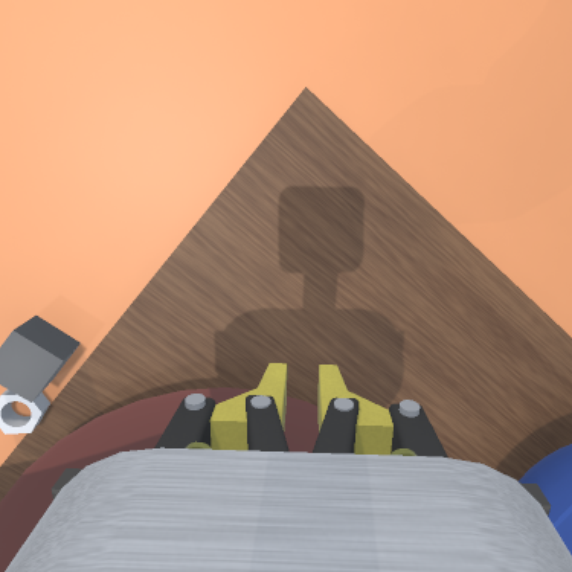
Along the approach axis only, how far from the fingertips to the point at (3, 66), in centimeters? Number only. 9.4
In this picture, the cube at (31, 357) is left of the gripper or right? left
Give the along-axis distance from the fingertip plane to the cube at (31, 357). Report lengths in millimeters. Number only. 56
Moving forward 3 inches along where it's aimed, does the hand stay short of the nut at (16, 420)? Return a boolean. false
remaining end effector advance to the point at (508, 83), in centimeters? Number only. 13.3
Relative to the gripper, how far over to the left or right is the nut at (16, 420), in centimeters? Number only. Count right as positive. -13.6
